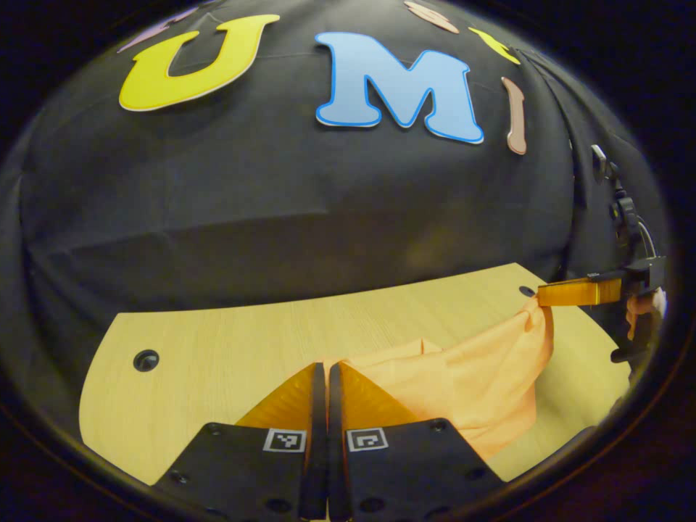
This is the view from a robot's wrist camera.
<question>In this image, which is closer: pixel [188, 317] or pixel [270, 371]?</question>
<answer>pixel [270, 371]</answer>
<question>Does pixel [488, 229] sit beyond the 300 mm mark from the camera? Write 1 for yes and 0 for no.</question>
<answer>1</answer>
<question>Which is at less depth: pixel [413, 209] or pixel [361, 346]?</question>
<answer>pixel [361, 346]</answer>
